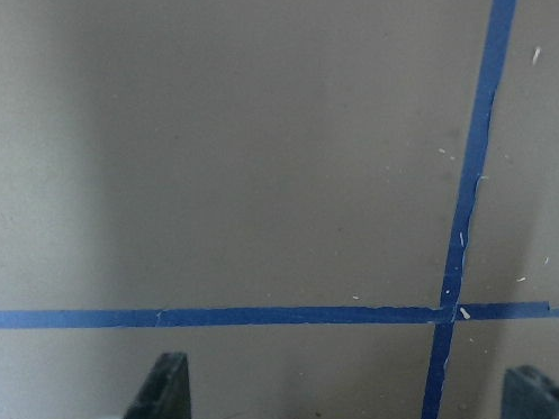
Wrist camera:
Tell me the distance between the camera and the spot at pixel 558,285. Measure in centimeters. Don't use digits. Twenty-six centimetres.
How much distance lies between the spot at pixel 55,78 and the spot at pixel 150,33, point to point? Measure in centimeters. Don't use digits. Four centimetres.
Please report the distance between the lens and the spot at pixel 105,284. Measure in centimeters. Don't use digits. Twenty-five centimetres.
Of the spot at pixel 138,370 and the spot at pixel 55,78, which one is farther from the camera? The spot at pixel 138,370.
